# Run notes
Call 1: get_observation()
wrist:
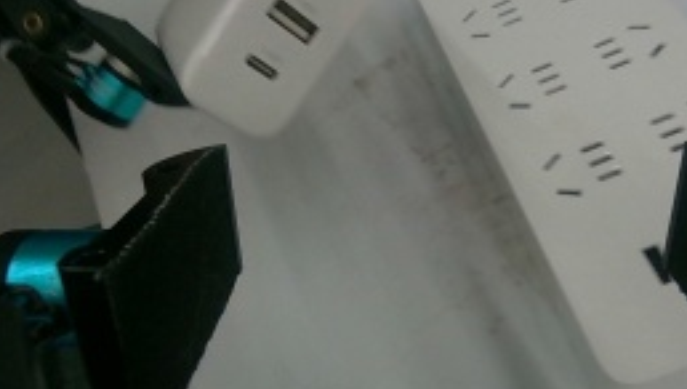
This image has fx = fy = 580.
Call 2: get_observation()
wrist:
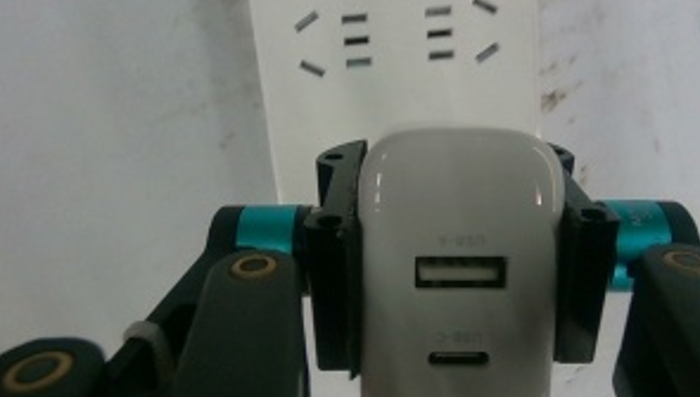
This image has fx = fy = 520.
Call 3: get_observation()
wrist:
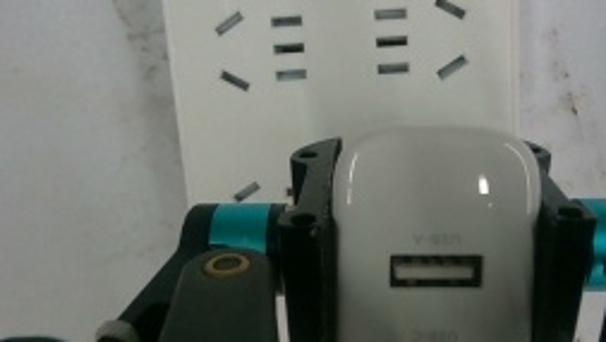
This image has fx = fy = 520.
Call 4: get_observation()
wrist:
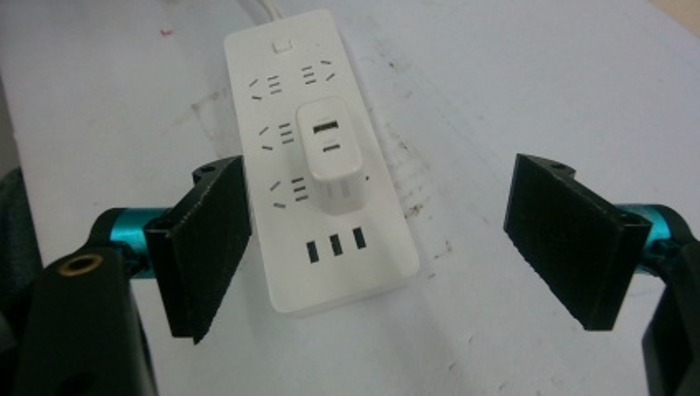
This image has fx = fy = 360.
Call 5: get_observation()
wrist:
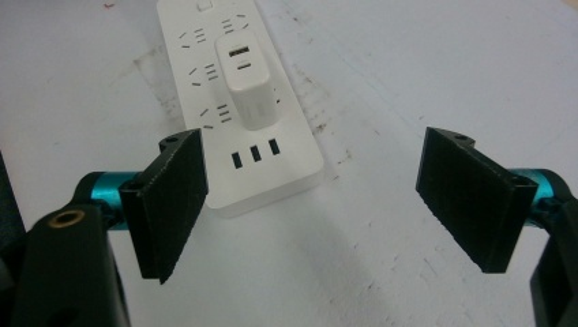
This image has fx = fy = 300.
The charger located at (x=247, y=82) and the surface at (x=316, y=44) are 13 cm apart.
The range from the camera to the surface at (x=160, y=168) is 8 cm.
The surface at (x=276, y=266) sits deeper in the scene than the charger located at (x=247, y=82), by 3 cm.
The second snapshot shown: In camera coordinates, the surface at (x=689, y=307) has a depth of 6 cm.
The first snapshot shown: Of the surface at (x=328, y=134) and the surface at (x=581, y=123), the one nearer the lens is the surface at (x=581, y=123).
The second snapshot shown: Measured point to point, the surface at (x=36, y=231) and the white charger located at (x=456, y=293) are 18 cm apart.
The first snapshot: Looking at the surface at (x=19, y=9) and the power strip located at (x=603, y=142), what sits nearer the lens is the surface at (x=19, y=9).
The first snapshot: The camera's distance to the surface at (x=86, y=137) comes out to 33 cm.
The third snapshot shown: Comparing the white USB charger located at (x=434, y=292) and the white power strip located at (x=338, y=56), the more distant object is the white power strip.
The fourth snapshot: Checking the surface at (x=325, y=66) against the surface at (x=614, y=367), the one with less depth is the surface at (x=614, y=367).
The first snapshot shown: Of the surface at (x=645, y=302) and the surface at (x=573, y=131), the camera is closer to the surface at (x=645, y=302).
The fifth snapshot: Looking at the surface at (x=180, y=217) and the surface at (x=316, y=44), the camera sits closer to the surface at (x=180, y=217).
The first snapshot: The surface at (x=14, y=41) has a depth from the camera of 17 cm.
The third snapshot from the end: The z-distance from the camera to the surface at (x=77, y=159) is 18 cm.
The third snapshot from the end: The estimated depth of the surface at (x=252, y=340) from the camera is 6 cm.
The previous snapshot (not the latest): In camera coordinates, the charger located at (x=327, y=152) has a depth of 18 cm.
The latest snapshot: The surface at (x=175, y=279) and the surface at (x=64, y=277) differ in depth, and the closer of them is the surface at (x=64, y=277).
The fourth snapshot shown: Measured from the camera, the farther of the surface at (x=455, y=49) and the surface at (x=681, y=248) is the surface at (x=455, y=49).
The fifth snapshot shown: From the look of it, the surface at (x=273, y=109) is 20 cm from the camera.
